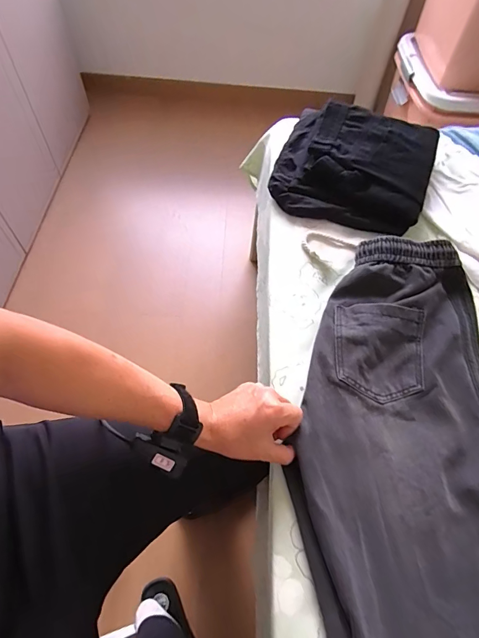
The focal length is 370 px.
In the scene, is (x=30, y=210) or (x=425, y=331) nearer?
(x=425, y=331)

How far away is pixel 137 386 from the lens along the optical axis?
395 millimetres

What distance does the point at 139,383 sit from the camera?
15.59 inches

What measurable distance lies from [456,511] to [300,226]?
1.679ft

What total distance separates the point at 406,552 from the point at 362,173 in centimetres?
61.8

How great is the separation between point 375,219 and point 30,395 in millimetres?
638

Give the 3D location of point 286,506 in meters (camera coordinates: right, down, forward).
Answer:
(0.060, 0.238, 0.469)

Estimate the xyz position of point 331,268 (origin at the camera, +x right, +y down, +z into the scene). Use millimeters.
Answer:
(163, -89, 659)

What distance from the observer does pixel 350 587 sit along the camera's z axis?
391 mm

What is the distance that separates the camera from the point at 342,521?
1.452 ft

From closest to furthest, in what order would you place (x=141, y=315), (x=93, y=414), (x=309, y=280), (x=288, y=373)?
1. (x=93, y=414)
2. (x=288, y=373)
3. (x=309, y=280)
4. (x=141, y=315)

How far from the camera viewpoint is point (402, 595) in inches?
16.43

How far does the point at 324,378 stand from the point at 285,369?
6.4 cm

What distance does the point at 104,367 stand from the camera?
1.230 ft

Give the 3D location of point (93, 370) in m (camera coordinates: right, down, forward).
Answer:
(-0.146, 0.052, 0.369)

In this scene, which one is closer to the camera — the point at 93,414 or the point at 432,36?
the point at 93,414

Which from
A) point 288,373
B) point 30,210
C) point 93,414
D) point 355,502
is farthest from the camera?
point 30,210

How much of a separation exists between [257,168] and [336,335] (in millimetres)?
658

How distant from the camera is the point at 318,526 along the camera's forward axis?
41.4cm

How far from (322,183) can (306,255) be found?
154 mm

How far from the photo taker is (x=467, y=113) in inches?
50.99

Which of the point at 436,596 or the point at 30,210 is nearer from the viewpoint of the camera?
the point at 436,596

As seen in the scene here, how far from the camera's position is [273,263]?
2.218 feet
